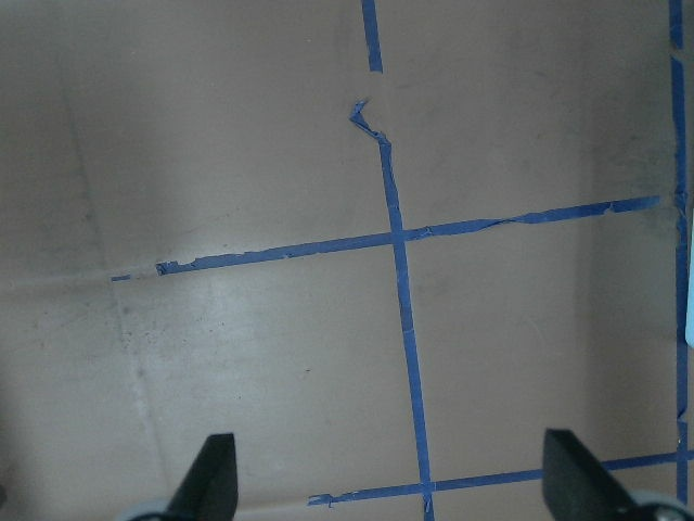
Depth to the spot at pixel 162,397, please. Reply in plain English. The spot at pixel 162,397 has a depth from the camera of 46.0 centimeters.
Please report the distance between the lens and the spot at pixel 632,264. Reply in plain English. The spot at pixel 632,264 has a depth from the camera of 43.1 centimeters.
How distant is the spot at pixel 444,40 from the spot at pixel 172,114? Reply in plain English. A string stretched from the spot at pixel 172,114 to the spot at pixel 444,40 would measure 22.7 centimeters.
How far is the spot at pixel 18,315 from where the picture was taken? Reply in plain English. From the viewpoint of this photo, the spot at pixel 18,315 is 44.6 centimeters away.
